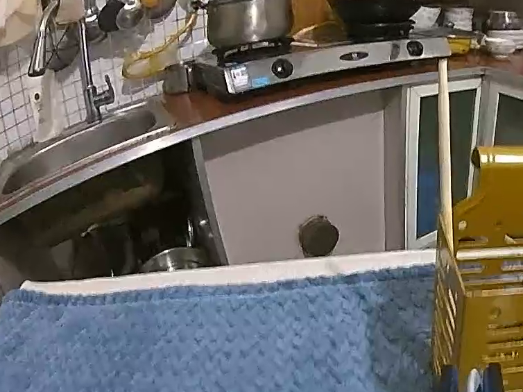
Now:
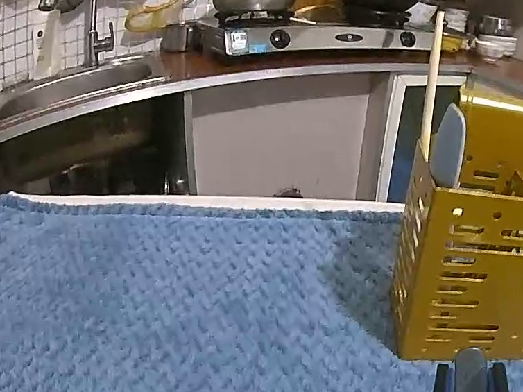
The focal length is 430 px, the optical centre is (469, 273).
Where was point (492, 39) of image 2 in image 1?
[502, 34]
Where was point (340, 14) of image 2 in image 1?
[342, 30]
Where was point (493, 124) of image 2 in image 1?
[521, 182]
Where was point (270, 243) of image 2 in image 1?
[297, 321]
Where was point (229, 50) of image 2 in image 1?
[231, 88]
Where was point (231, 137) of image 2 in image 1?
[248, 175]
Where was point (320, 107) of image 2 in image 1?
[336, 131]
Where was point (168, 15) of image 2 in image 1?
[166, 57]
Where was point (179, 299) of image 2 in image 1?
out of view
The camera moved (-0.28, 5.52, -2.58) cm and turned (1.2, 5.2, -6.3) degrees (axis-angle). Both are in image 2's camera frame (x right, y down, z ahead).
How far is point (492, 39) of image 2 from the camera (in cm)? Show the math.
In image 1: (502, 34)
Lens distortion: too large to triangulate
Depth ≈ 165.2 cm
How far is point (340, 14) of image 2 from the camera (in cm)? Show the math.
In image 1: (342, 30)
Lens distortion: too large to triangulate
Depth ≈ 121.0 cm
